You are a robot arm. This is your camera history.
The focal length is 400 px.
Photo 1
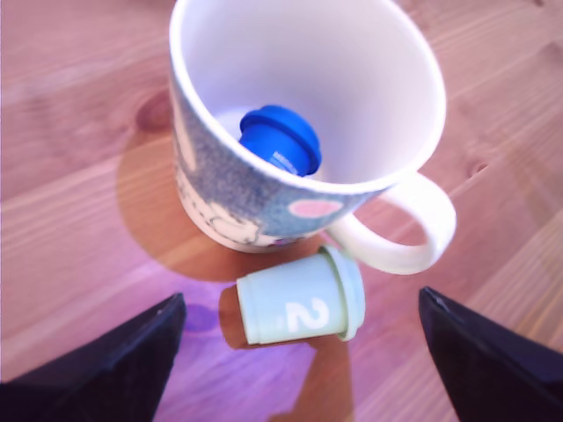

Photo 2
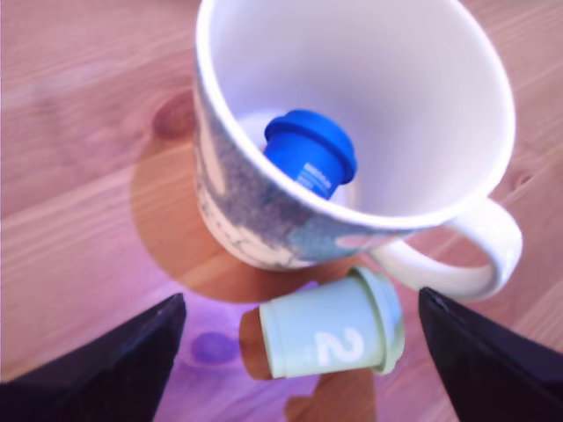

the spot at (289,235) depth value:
0.097 m
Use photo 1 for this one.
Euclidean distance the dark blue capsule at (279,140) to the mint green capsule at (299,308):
0.061 m
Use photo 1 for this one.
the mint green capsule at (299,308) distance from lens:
0.141 m
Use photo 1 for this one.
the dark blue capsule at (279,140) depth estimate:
0.147 m
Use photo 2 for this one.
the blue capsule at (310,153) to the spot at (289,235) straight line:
0.042 m
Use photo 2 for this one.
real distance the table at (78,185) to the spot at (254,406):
0.100 m
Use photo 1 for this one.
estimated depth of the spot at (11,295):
0.138 m
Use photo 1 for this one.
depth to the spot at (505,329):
0.097 m
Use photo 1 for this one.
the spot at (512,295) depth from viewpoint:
0.204 m
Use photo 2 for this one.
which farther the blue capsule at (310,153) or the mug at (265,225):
the blue capsule
